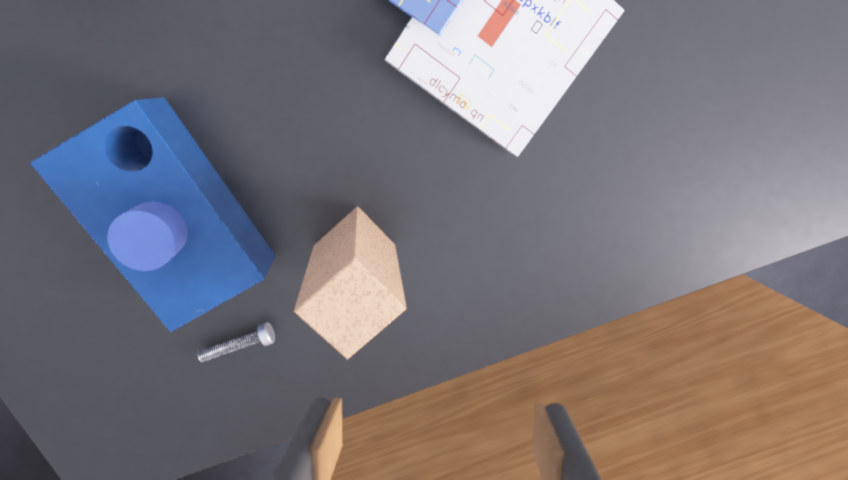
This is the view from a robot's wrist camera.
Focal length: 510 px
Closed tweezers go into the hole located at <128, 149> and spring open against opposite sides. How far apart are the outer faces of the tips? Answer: Around 24 mm
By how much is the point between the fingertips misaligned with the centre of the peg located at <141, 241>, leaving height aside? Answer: Around 133 mm
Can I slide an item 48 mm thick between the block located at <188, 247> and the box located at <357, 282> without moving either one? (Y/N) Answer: N
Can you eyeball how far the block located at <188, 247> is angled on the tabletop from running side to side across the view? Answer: Around 61°
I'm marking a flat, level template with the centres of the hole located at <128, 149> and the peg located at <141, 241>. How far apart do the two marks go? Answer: Around 46 mm
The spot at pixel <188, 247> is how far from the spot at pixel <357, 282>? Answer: Around 114 mm
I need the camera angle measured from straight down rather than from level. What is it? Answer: Around 19°
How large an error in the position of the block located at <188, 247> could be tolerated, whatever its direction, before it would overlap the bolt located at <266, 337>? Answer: Around 31 mm
